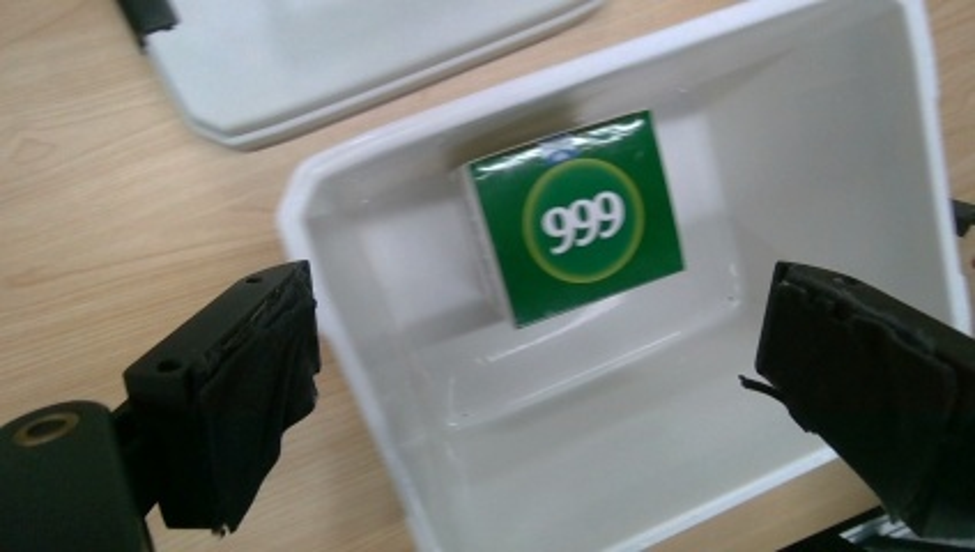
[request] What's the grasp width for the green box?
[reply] 84 mm
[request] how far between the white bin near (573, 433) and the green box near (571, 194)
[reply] 150 mm
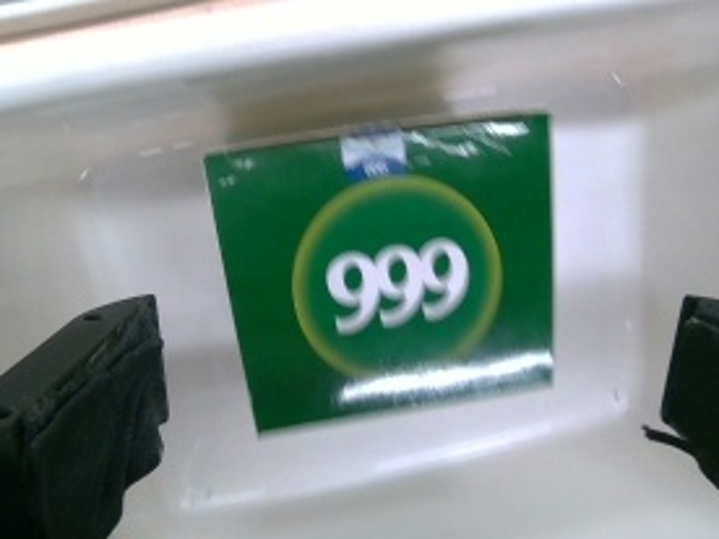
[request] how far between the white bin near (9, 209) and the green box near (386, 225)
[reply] 146 mm
